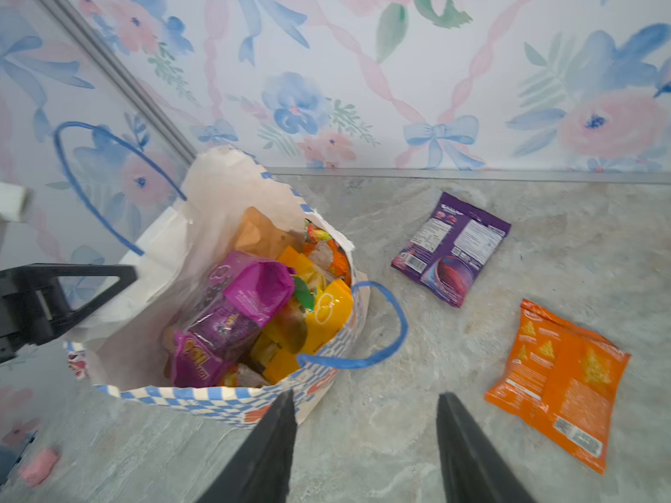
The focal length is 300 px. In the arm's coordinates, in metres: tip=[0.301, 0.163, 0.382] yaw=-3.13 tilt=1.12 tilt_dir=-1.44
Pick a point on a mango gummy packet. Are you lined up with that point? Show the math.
Mango gummy packet: pixel (558, 384)
Spot straight below the gripper: (431, 458)
Error right in the picture ≈ 0.164 m
Error up in the picture ≈ 0.065 m
Picture right, in the arm's axes = (cos(yaw), sin(yaw)) = (cos(-3.13), sin(-3.13)) = (-1.000, -0.012)
Picture up, in the arm's axes = (-sin(yaw), cos(yaw)) = (0.012, -1.000)
Move = error right × picture right + error up × picture up = 0.164 × (-1.000, -0.012) + 0.065 × (0.012, -1.000) = (-0.163, -0.067) m
Target = tip + move = (0.301, 0.163) + (-0.163, -0.067) = (0.138, 0.096) m
Length of the move = √((-0.163)² + (-0.067)²) = 0.176 m
Lined up (within 0.02 m)? 0.176 ≥ 0.02, so no
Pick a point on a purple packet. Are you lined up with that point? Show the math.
Purple packet: pixel (443, 258)
Spot straight below the gripper: (431, 458)
Error right in the picture ≈ 0.056 m
Error up in the picture ≈ 0.255 m
Picture right, in the arm's axes = (cos(yaw), sin(yaw)) = (cos(-3.13), sin(-3.13)) = (-1.000, -0.012)
Picture up, in the arm's axes = (-sin(yaw), cos(yaw)) = (0.012, -1.000)
Move = error right × picture right + error up × picture up = 0.056 × (-1.000, -0.012) + 0.255 × (0.012, -1.000) = (-0.053, -0.256) m
Target = tip + move = (0.301, 0.163) + (-0.053, -0.256) = (0.248, -0.093) m
Length of the move = √((-0.053)² + (-0.256)²) = 0.261 m
Lined up (within 0.02 m)? 0.261 ≥ 0.02, so no
